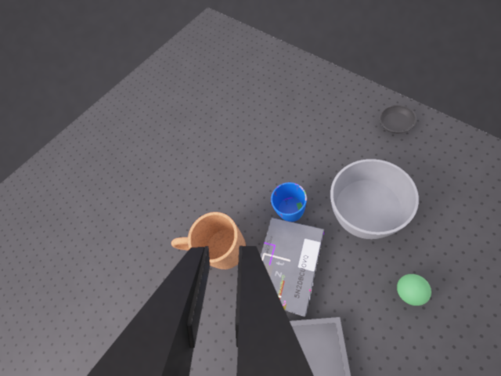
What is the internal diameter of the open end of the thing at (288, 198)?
5.1 cm.
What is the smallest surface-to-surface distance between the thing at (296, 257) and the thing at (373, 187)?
2.6 cm.
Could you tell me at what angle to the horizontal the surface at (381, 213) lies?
0 deg.
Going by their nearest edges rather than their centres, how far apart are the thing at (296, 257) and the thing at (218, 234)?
2.9 cm.
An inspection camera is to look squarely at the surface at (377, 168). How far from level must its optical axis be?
7 deg.
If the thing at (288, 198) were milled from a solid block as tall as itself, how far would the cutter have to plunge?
4.4 cm.
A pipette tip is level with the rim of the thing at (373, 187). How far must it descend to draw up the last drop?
5.0 cm.
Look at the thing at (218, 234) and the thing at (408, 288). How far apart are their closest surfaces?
22.3 cm.
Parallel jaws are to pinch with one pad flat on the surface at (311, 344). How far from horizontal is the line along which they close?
90 deg.
